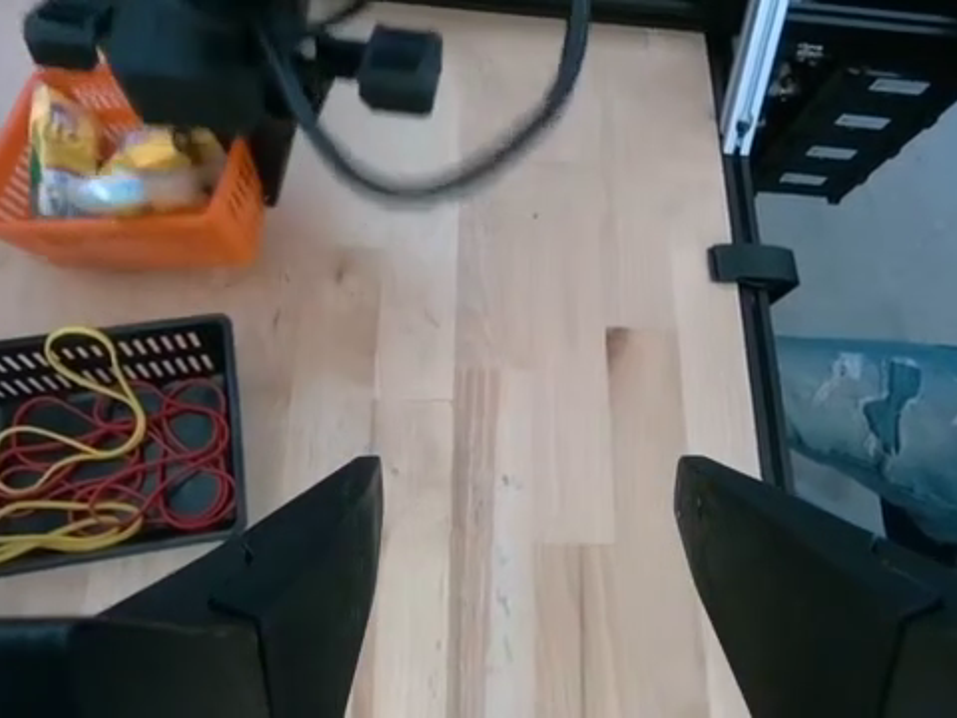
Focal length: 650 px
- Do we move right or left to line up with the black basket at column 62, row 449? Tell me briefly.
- In this image, the black basket at column 62, row 449 sits on the gripper's left.
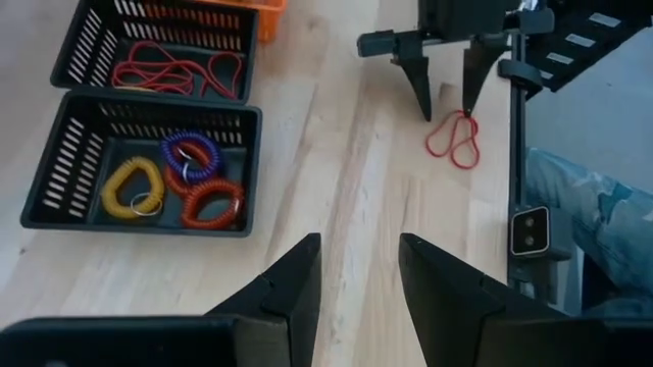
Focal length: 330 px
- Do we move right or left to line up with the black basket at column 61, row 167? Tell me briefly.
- In this image, the black basket at column 61, row 167 sits on the gripper's left.
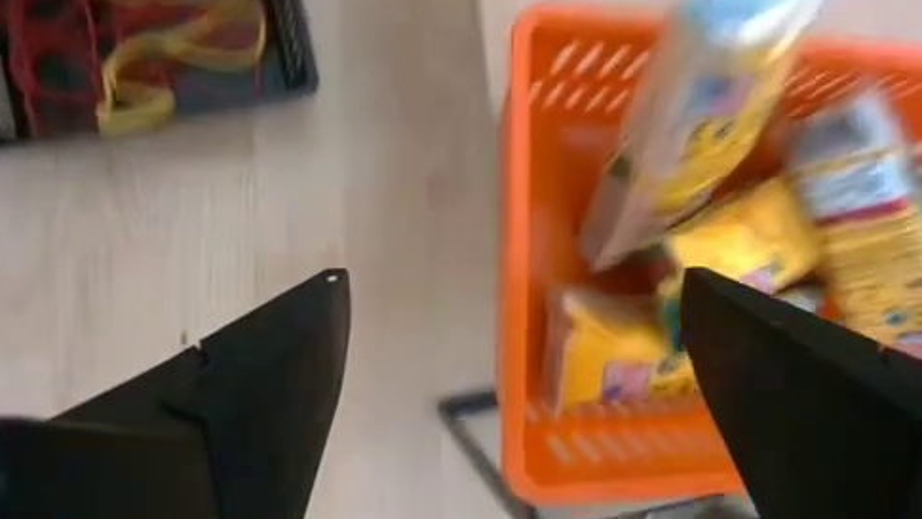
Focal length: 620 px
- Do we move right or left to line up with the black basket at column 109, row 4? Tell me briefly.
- In this image, the black basket at column 109, row 4 sits on the gripper's left.
